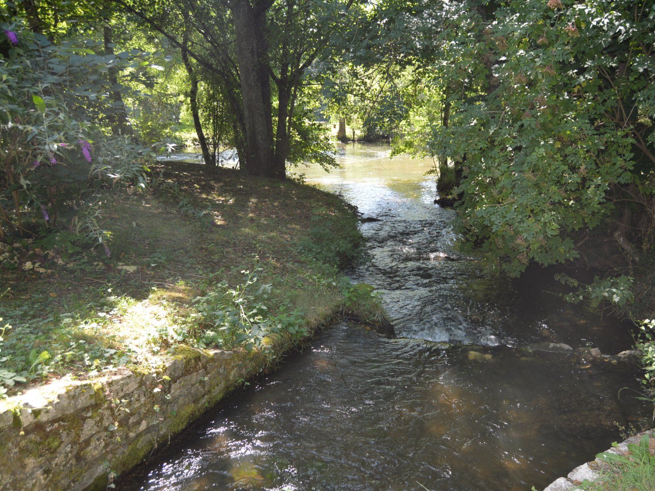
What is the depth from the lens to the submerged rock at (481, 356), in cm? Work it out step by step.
Opposite edges: (468, 354), (492, 358)
Physical span across the view ≈ 32.4 cm
Span in the image = √((492 - 468)² + (358 - 354)²) = 24 px
Focal length ≈ 430 px
Depth = focal length × physical span / span in the image = 430 × 32.4 / 24 = 580.5 cm
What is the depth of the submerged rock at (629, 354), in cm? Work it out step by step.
Opposite edges: (616, 356), (642, 353)
Physical span across the view ≈ 33.6 cm
Span in the image = √((642 - 616)² + (356 - 353)²) = 26 px
Depth = focal length × physical span / span in the image = 430 × 33.6 / 26 = 555.7 cm
